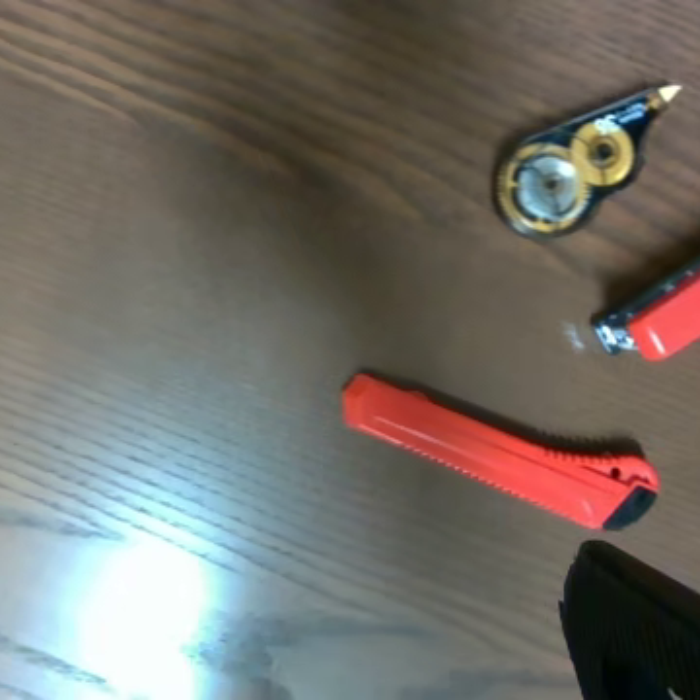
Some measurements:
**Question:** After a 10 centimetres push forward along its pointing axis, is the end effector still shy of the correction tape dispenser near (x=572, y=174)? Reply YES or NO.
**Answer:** YES.

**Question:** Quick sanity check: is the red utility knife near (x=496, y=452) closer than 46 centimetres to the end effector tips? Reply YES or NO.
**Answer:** YES.

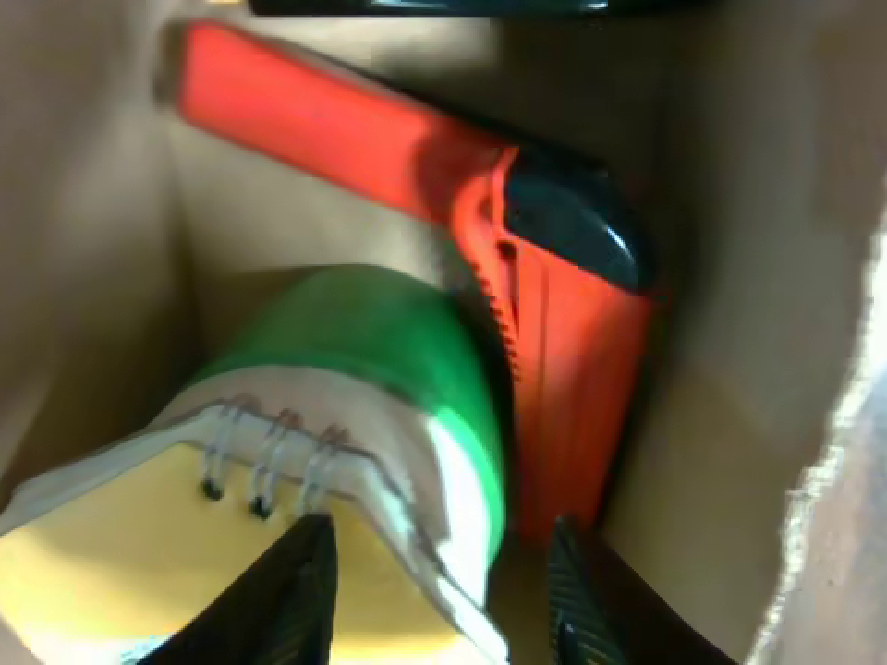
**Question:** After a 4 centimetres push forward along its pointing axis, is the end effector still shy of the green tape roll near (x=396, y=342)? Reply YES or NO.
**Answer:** YES.

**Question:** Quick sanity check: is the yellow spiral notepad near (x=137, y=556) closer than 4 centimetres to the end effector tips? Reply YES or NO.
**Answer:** NO.

